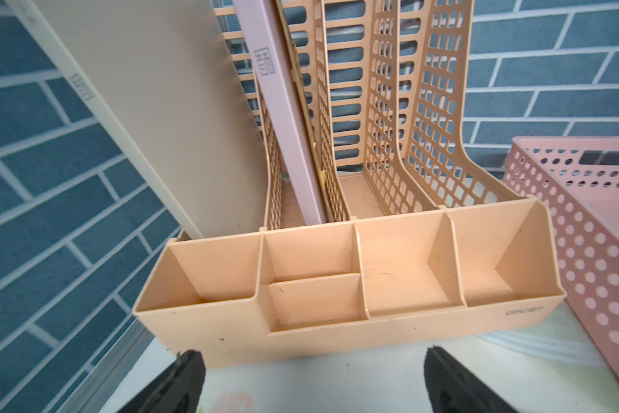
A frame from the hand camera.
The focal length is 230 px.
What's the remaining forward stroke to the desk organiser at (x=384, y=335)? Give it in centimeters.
6.9 centimeters.

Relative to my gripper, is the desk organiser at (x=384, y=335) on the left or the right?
Right.

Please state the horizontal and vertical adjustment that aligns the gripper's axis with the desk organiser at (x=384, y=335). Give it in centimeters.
Right: 5.9 centimeters, down: 7.8 centimeters.

